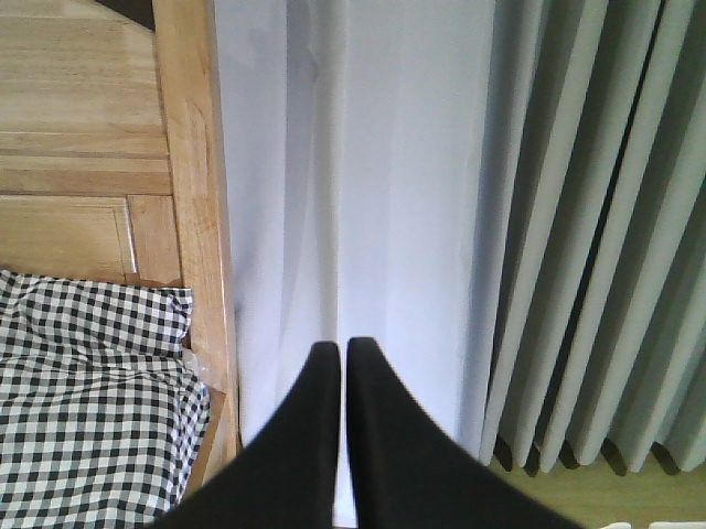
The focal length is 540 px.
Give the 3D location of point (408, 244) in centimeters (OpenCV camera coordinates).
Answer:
(11.0, 0.5, 89.5)

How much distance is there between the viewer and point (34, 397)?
65.5 cm

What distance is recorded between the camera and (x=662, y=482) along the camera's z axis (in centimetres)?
126.7

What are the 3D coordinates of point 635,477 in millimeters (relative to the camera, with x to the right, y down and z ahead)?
(681, 549, 1278)

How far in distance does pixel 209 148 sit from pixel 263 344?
0.375 meters

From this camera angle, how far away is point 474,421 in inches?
46.19

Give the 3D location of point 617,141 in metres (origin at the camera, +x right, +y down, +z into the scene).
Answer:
(0.460, -0.166, 0.920)

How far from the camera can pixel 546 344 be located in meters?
1.110

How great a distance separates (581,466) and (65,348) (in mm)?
1153

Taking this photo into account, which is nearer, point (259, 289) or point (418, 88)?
point (418, 88)

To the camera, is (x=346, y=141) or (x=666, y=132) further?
(x=666, y=132)

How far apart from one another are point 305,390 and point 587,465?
143.1cm

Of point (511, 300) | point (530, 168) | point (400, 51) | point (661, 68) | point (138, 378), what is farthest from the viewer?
point (511, 300)

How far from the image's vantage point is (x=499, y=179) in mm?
950

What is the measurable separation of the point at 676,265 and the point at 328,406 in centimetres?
120.1

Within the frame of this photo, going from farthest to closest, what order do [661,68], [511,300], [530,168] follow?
[511,300]
[530,168]
[661,68]

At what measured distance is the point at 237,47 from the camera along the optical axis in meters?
0.810

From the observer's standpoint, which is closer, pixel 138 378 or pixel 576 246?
pixel 138 378

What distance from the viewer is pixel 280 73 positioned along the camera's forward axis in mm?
834

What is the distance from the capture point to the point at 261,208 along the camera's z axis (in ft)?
2.936

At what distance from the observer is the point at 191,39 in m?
0.673

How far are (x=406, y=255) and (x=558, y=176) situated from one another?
1.007 feet

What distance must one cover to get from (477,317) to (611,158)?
371mm
